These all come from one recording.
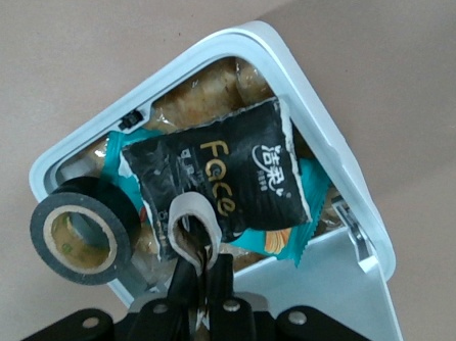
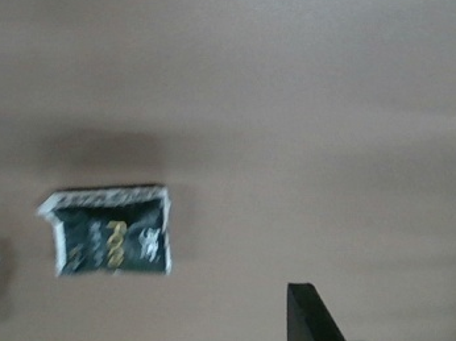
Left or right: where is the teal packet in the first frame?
Right.
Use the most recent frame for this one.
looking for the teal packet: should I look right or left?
Left.
